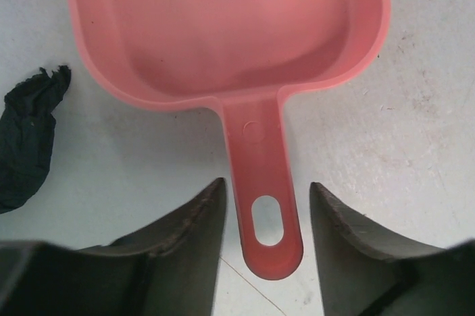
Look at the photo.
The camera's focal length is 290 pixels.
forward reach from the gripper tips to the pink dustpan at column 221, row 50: 2.3 in.
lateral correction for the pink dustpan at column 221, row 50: Left.
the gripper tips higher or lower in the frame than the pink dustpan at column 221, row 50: Lower.
